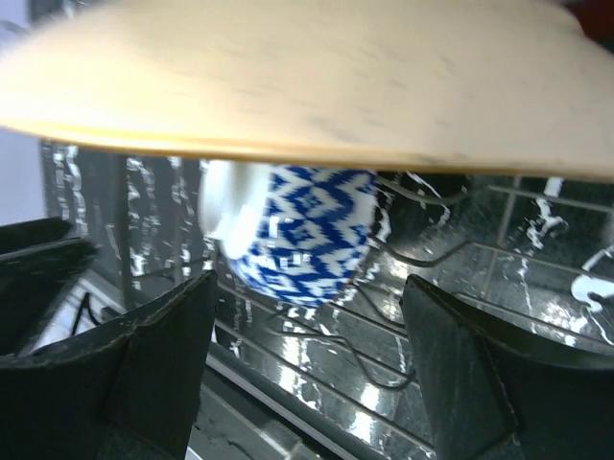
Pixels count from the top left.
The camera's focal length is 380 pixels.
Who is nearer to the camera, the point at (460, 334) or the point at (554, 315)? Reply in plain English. The point at (460, 334), by the look of it.
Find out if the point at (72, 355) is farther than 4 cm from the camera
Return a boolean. True
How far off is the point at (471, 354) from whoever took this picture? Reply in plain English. It's about 8.5 cm away.
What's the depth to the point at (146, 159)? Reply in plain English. It's roughly 39.2 cm from the lens.
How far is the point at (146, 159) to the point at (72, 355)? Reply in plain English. The distance is about 35.9 cm.
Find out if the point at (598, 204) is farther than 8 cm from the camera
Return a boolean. True
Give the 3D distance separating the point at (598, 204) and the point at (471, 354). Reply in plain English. About 14.6 cm.
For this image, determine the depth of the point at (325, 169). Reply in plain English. The point at (325, 169) sits about 16.4 cm away.
